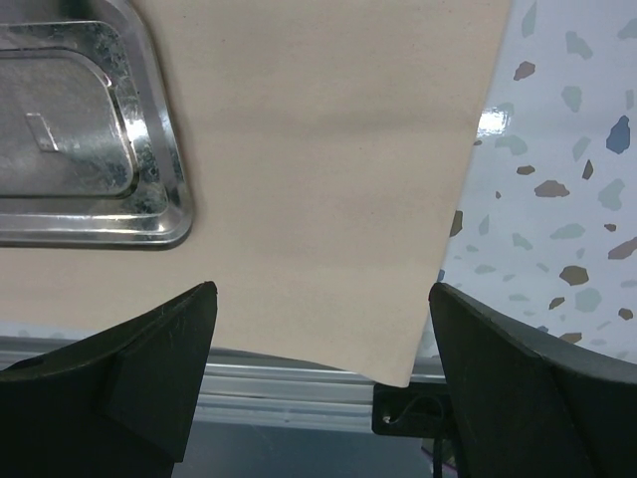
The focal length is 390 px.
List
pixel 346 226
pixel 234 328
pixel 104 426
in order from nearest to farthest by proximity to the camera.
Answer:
pixel 104 426
pixel 346 226
pixel 234 328

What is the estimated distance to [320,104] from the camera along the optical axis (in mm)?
223

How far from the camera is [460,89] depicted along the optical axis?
21.3 cm

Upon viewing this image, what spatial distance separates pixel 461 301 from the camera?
4.72 inches

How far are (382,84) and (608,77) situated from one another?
0.389 ft

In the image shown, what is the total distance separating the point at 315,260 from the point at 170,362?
0.181 metres

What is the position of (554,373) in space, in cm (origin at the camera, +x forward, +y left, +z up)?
(6.9, -4.1, -2.3)

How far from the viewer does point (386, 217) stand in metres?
0.259

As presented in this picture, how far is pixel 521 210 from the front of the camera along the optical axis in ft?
0.822

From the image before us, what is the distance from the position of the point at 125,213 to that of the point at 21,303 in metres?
0.156

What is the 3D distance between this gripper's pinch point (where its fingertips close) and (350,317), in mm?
163

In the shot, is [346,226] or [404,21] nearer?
[404,21]

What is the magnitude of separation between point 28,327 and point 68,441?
0.376m

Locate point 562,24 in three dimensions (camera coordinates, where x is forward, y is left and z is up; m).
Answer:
(0.194, -0.118, 0.111)

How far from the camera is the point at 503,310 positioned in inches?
11.66

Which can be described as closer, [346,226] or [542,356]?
[542,356]

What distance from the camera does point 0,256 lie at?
306 millimetres

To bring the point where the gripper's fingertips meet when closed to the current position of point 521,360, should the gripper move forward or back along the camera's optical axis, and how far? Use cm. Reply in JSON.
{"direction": "back", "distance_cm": 6.8}

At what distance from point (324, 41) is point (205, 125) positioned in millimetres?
86

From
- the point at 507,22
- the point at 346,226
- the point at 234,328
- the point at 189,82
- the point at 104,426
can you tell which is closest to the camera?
the point at 104,426

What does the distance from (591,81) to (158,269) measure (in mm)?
305

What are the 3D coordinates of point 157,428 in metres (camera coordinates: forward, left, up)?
(0.098, 0.043, -0.046)

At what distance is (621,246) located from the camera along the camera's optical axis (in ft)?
0.846

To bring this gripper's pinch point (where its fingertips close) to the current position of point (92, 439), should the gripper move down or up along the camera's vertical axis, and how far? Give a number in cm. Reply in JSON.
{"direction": "down", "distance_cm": 1.8}

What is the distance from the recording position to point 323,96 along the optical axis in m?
0.221

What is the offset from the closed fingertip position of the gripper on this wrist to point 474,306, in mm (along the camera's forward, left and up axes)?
(-34, -45, 0)
